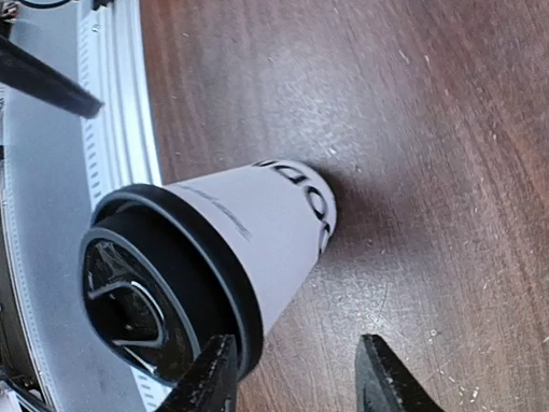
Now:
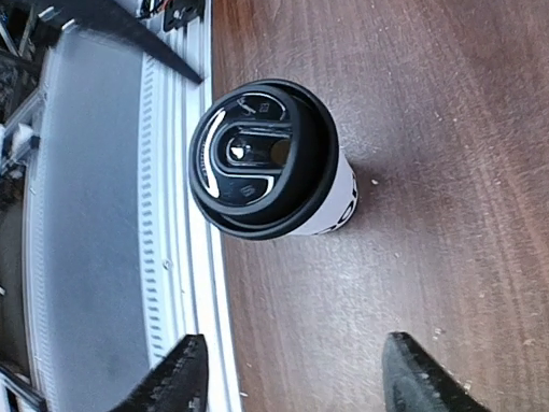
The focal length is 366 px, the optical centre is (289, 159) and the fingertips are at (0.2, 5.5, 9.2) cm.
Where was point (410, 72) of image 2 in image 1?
[361, 5]
